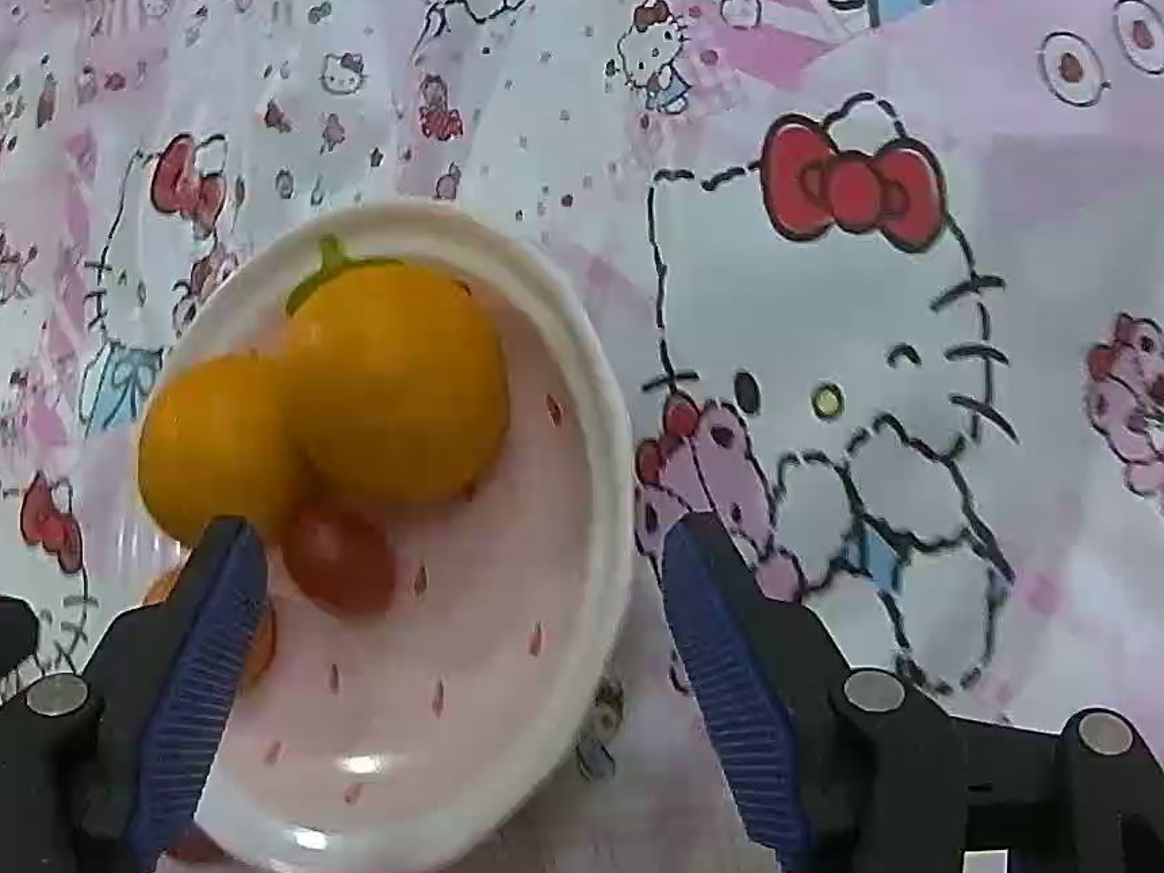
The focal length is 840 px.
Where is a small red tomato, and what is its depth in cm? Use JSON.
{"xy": [340, 558], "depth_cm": 22.3}
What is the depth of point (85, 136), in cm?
39.8
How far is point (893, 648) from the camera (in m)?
0.14
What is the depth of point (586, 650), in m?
0.17
